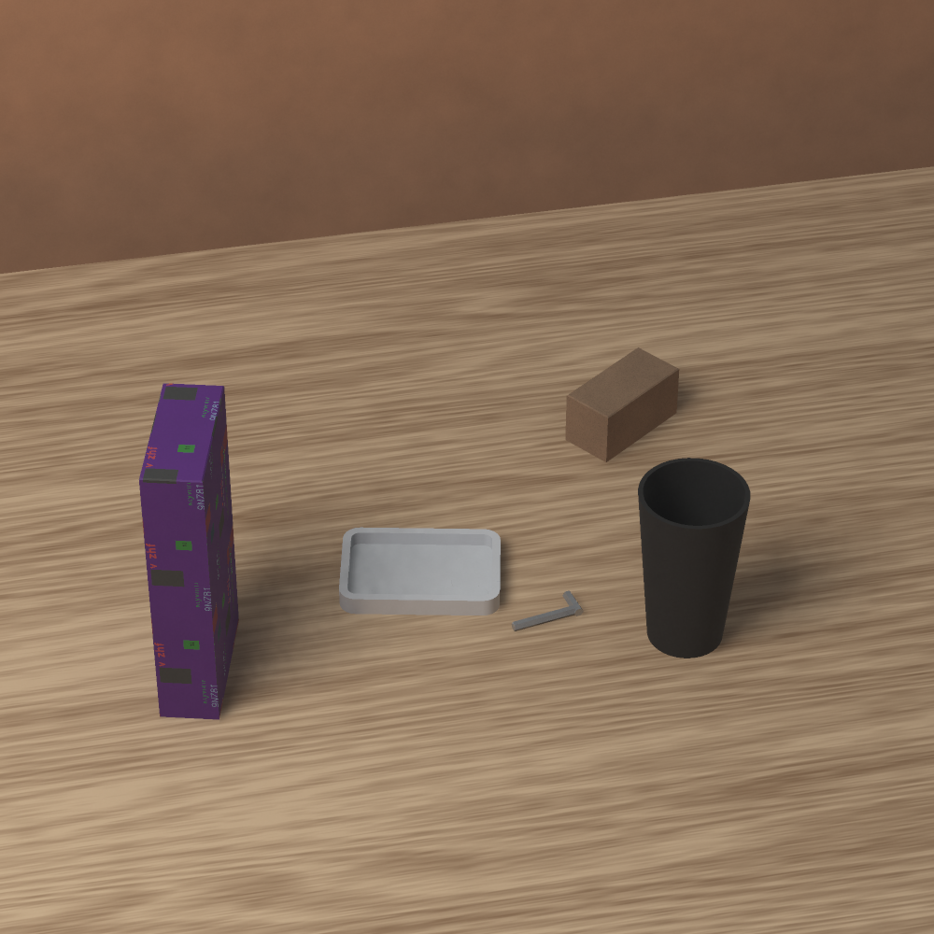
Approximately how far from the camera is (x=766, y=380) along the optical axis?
2018 mm

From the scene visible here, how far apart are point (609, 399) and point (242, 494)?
0.254 meters

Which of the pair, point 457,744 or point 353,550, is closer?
point 457,744

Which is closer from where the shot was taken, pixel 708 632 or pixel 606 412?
pixel 708 632

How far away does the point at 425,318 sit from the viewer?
2.074 m

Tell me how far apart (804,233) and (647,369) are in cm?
26.1

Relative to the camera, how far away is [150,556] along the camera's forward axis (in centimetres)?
166.9

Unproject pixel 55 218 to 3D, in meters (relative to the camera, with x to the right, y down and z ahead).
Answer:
(-0.318, -0.192, 2.226)

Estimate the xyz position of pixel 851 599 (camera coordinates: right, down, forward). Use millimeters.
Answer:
(245, 84, 1837)

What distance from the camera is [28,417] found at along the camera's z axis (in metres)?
1.982

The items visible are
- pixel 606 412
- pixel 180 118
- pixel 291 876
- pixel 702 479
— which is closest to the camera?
pixel 291 876

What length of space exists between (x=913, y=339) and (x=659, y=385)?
21.8 cm

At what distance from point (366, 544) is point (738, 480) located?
0.263 metres

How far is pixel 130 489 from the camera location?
1921 mm

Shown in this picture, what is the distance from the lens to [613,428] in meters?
1.931

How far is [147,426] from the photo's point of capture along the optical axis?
1975 mm

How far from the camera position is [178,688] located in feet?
5.689
